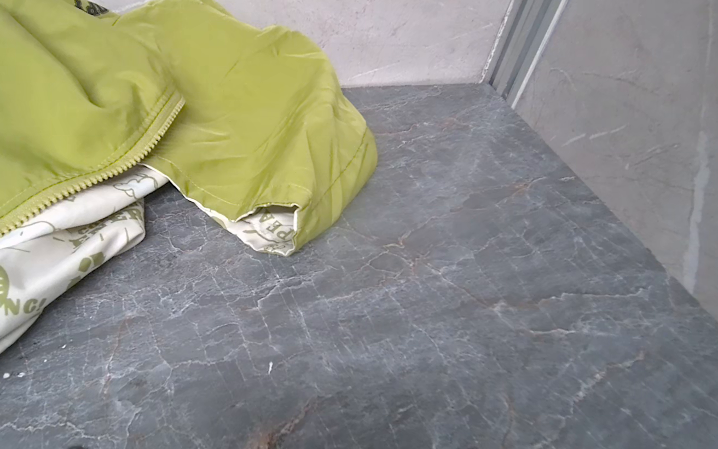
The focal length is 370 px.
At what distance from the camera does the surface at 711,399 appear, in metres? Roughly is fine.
0.22m.
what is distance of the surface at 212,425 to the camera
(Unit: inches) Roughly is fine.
6in.
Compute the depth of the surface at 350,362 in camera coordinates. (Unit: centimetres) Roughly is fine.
20cm.
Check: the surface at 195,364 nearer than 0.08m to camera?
No.
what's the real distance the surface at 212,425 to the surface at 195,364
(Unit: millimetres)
32mm.
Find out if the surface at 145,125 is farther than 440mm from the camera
No.
